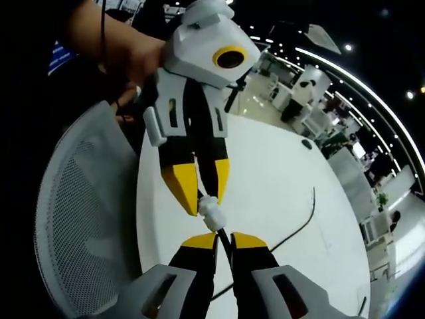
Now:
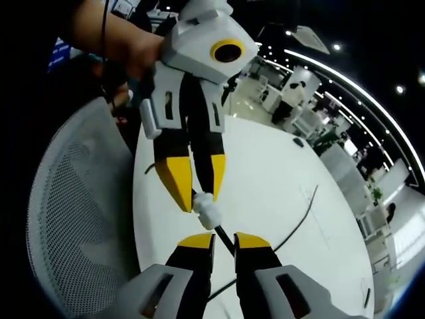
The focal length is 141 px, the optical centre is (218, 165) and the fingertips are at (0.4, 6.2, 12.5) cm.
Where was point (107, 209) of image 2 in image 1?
[111, 207]
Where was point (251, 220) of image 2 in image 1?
[254, 223]
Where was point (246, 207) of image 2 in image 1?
[249, 210]
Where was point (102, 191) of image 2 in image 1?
[106, 191]
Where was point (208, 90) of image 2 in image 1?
[210, 95]
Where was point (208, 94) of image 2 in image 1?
[210, 99]
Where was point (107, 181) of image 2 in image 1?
[112, 180]
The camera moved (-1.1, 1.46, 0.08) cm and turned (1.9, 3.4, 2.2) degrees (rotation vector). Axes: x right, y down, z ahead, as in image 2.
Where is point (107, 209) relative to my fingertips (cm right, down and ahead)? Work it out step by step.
Match in image 1: (111, 207)
Lens distortion: noticeable, but triangulation still works here
Without the rotation = (111, 207) rotated by (-1.9, -3.4, -2.2) degrees = (98, 219)
Parallax in y = 219 - 209 = 10 px
Pixels from centre = 219 - 165 = 54 px
Depth = (focal length * move down - pixels from centre * move ahead) / parallax = (141 * 1.46 - 54 * 0.08) / 10 = (205.86 - 4.32) / 10 = 201.54 / 10 = 20.2 cm
Right of the camera ~ -21.8 cm
Down from the camera ~ 8.7 cm
Offset = (right, down, depth) - fingertips = (-21.8, 8.7, 20.2) - (0.4, 6.2, 12.5) = (-22.2, 2.5, 7.7) cm
Is that point where the fingertips would close? no
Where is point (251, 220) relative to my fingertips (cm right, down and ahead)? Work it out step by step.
Match in image 1: (254, 223)
Lens distortion: small
Without the rotation = (254, 223) rotated by (-1.9, -3.4, -2.2) degrees = (248, 226)
Parallax in y = 226 - 220 = 6 px, too small to triangulate
Depth by eye ~ 32.5 cm
Right of the camera ~ 8.1 cm
Down from the camera ~ 13.9 cm
Offset = (right, down, depth) - fingertips = (8.1, 13.9, 32.5) - (0.4, 6.2, 12.5) = (7.7, 7.7, 20.0) cm
Is that point where the fingertips would close? no
